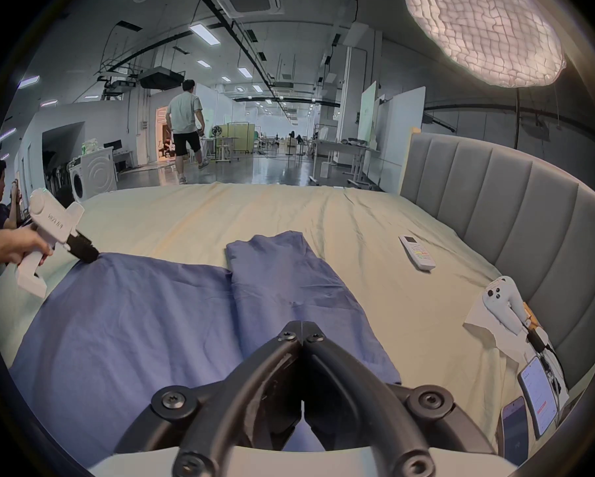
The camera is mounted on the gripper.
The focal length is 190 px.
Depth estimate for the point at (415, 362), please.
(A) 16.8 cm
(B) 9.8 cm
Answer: A
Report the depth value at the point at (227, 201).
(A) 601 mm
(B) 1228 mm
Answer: A
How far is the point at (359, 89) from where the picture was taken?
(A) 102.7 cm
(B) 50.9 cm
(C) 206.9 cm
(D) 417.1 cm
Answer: D
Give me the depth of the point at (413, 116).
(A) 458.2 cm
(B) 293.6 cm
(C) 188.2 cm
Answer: C
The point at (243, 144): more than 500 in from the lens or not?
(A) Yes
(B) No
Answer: B
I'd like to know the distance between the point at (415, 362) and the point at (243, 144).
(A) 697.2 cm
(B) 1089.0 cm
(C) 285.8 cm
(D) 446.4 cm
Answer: A
